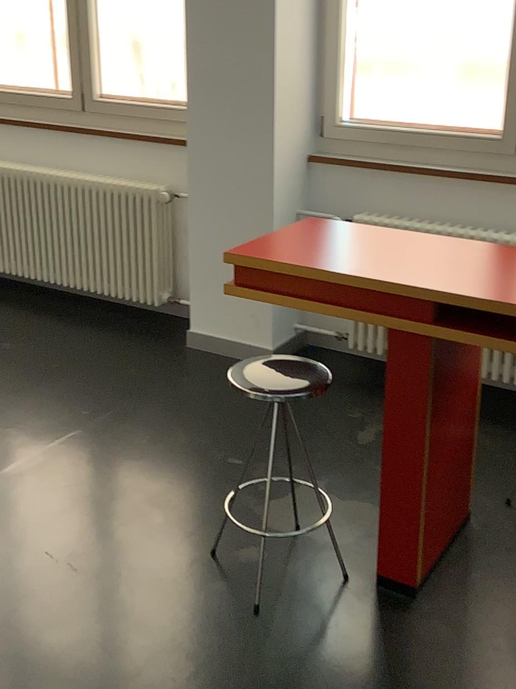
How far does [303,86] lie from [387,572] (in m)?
2.15

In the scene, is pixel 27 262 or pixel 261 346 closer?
pixel 261 346

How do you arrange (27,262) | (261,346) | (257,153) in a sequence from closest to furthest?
(257,153), (261,346), (27,262)

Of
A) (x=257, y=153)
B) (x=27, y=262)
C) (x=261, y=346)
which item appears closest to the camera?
(x=257, y=153)

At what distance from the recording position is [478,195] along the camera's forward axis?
3.55 meters

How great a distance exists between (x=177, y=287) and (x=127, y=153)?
75 cm

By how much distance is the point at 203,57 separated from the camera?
3.66m

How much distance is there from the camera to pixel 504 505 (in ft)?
9.55

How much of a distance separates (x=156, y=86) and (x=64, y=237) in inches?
35.5

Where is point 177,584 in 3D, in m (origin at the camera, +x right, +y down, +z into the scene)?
(-0.22, 0.66, 2.55)

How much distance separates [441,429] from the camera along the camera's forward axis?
8.02 ft

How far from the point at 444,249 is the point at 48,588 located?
1.43 m

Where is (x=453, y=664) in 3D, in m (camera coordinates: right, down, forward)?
(0.48, 0.78, 2.24)

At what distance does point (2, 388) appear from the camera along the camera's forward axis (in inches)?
147

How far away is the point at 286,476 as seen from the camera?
311cm

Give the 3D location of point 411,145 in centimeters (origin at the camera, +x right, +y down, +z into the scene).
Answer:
(64, -83, 365)

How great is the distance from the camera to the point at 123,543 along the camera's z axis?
273cm

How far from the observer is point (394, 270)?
230 centimetres

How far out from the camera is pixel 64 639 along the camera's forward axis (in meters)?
2.34

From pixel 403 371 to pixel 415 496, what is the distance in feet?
1.13

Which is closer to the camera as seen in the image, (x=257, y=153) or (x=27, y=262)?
(x=257, y=153)

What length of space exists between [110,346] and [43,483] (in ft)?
4.15
